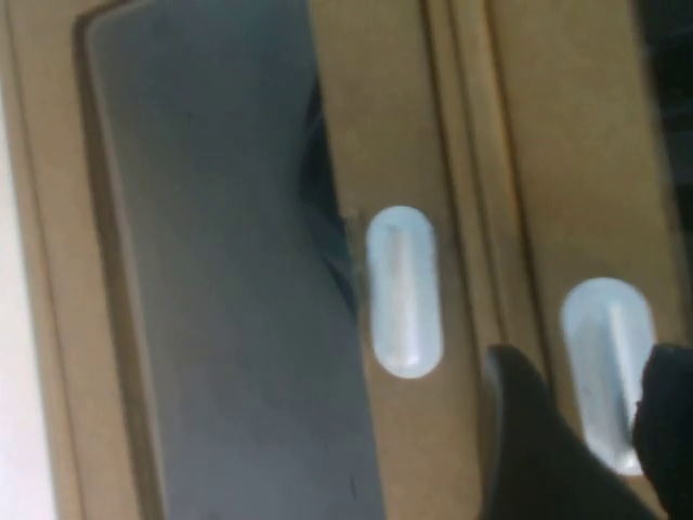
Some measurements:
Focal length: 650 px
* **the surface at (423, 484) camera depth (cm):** 14.6
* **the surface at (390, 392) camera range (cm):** 15.0
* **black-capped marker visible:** false
